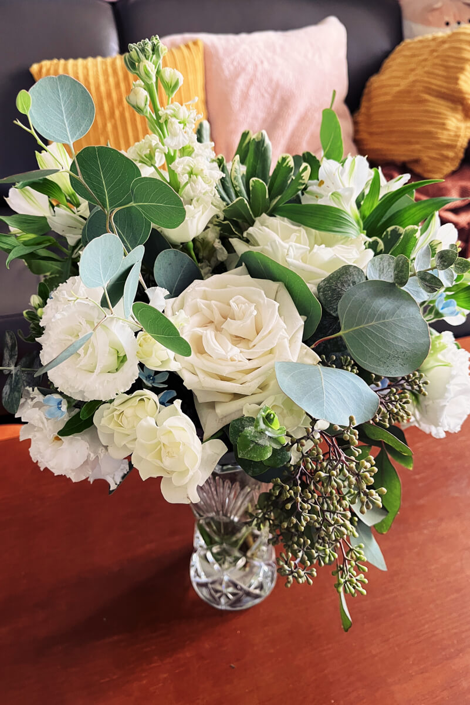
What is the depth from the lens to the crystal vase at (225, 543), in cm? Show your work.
Opposite edges: (226, 454), (246, 609)
Physical size parallel to the image plane ≈ 18.8 cm
Apparent size = √((246 − 226)² + (609 − 454)²) = 156 px
Focal length ≈ 530 px
Depth = focal length × physical size ÷ apparent size = 530 × 18.8 ÷ 156 = 63.9 cm
